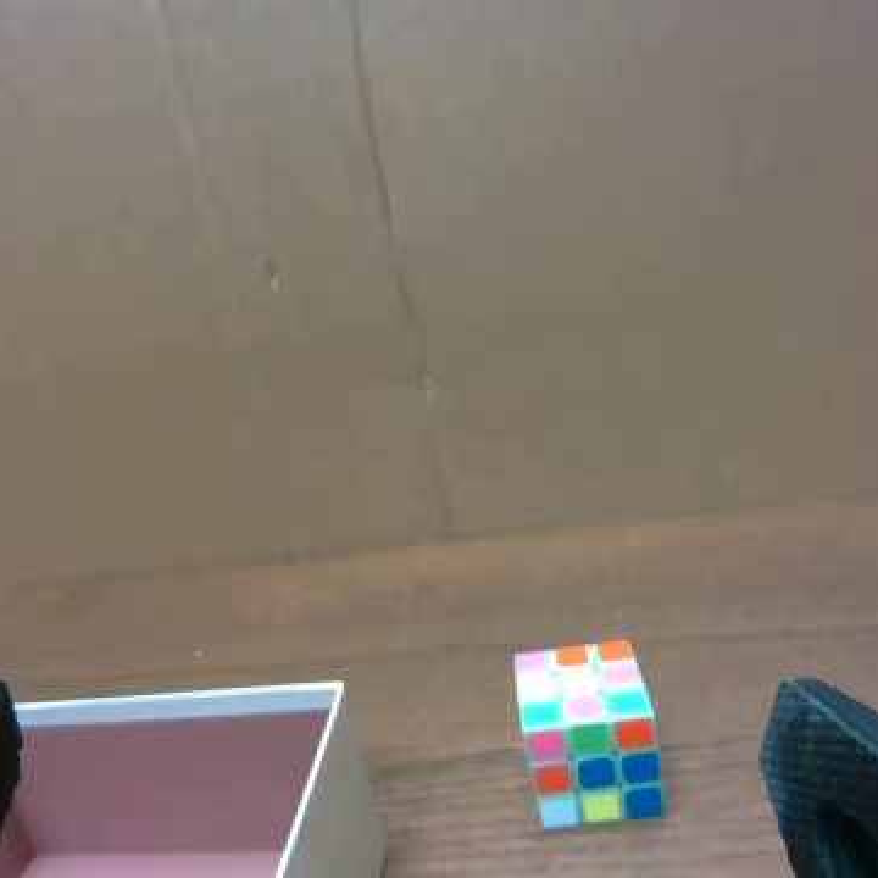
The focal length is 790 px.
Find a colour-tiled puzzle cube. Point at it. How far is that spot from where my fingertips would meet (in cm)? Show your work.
Where the fingertips would meet: at (379, 726), depth ≈ 9.5 cm
Colour-tiled puzzle cube: at (586, 706), depth ≈ 34.6 cm
Ahead = object depth − fingertip depth = 34.6 − 9.5 = 25.1 cm
Right of the fingertips ≈ 9.0 cm
Down from the fingertips ≈ 8.4 cm
Distance = √(ahead² + right² + down²) = √(25.1² + 9.0² + 8.4²) = 28.0 cm
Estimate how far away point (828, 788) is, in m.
0.082
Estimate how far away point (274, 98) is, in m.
0.558
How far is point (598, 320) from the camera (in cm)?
57.1
